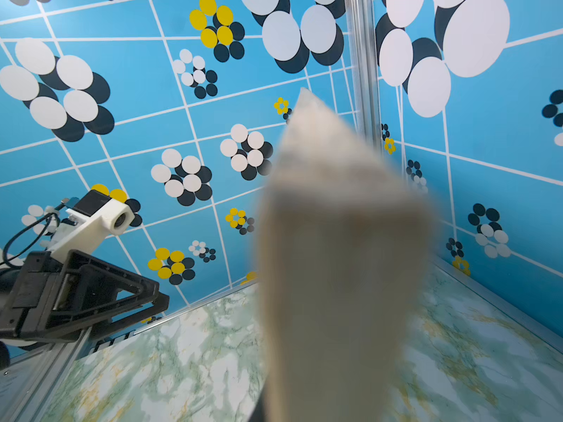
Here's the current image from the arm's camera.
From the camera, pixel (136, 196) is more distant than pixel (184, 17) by 2.8 inches.
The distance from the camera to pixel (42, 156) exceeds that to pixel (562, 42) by 7.8 inches.
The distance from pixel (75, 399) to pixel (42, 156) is 14.8 inches.
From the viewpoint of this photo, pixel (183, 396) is 14.1 inches away.
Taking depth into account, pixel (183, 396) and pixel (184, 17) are 22.1 inches apart.
